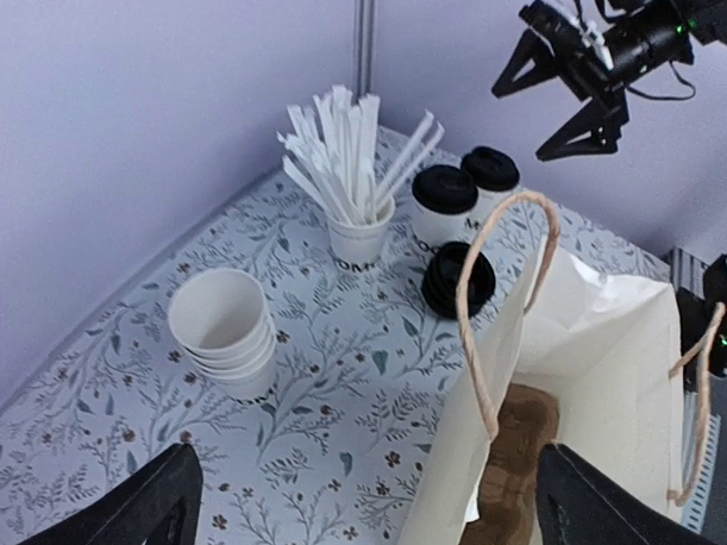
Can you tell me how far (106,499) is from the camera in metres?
0.062

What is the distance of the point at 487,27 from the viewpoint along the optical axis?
59.9cm

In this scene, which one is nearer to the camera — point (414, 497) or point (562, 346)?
point (562, 346)

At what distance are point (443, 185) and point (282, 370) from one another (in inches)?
11.97

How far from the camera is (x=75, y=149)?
386mm

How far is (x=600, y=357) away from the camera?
0.291m

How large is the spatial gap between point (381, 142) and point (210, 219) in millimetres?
364

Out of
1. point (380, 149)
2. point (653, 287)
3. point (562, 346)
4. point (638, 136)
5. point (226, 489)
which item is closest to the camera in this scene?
point (653, 287)

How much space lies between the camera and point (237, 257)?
1.876ft

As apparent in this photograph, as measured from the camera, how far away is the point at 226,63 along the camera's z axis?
20.43 inches

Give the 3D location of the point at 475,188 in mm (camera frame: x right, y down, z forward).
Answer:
(147, -110, 514)

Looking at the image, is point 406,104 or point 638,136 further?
point 406,104

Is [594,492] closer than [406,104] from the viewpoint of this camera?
Yes

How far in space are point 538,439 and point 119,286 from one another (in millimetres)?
580

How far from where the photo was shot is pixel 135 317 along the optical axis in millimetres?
499

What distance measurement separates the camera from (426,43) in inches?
26.95

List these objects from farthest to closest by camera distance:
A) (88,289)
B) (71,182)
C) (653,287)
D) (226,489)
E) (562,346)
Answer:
(88,289) > (71,182) > (226,489) > (562,346) > (653,287)

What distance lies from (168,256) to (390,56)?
0.574 m

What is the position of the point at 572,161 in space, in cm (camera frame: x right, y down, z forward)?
(39.1, -20.7, 67.0)

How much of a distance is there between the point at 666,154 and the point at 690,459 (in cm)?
49.5

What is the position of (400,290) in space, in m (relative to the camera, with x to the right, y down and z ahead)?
(0.050, 0.025, 0.547)

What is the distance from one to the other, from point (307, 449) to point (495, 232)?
1.413ft

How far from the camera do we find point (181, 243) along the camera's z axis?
58.7 centimetres
